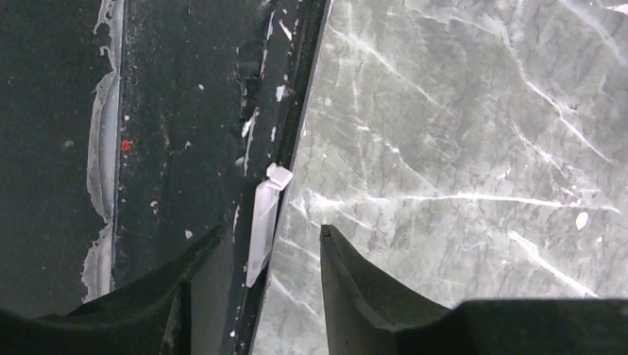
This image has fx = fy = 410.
Looking at the surface at (484, 78) and the surface at (184, 338), the camera sits closer to the surface at (184, 338).
The depth of the surface at (589, 235) is 0.20 metres.
The actual distance between the surface at (266, 227) and the surface at (484, 78) is close to 0.11 metres.
